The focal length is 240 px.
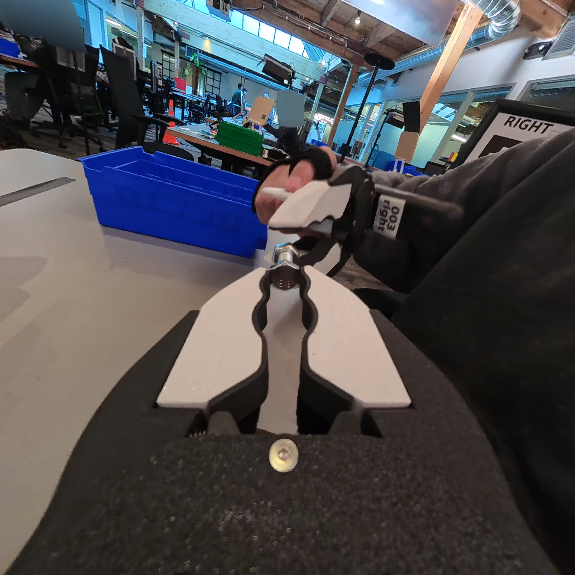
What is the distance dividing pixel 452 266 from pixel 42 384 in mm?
451

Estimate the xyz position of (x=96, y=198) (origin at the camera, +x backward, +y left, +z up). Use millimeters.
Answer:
(-382, 302, 141)

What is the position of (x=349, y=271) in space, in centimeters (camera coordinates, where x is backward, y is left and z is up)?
(-60.2, -15.5, 4.1)

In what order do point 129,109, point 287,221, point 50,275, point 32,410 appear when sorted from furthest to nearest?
point 129,109 > point 50,275 > point 32,410 > point 287,221

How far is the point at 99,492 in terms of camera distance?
0.154 ft

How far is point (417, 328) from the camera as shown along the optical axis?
34.6 cm

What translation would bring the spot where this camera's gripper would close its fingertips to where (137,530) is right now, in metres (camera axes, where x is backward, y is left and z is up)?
(0.103, 0.024, -0.050)

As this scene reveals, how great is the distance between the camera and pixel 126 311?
0.283 m

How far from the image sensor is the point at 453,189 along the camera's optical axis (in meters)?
0.358

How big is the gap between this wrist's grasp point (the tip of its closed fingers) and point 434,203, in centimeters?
15.7

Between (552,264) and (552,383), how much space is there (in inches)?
4.27

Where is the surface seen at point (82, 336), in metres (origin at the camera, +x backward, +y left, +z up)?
(-0.242, 0.206, -0.049)

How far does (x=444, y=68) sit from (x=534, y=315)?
456.3cm

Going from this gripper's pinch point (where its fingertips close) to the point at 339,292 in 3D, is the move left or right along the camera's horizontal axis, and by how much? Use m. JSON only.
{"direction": "right", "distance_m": 0.024}

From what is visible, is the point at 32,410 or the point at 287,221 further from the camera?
the point at 32,410

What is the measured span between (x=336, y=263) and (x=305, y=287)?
125mm

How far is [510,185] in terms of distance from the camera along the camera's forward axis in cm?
30.9

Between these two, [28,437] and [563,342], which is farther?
[563,342]

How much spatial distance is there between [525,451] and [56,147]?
161.99 inches

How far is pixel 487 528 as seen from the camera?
0.040 metres

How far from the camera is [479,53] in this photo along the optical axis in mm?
3874

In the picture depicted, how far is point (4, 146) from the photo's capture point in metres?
2.272

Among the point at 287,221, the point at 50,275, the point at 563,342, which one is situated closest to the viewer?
the point at 287,221

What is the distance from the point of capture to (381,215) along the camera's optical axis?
251 mm

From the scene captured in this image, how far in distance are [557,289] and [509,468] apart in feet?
0.561

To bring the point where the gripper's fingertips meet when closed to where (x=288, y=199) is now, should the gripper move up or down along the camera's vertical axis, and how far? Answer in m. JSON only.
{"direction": "up", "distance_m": 0.049}

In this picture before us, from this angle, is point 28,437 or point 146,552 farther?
point 28,437
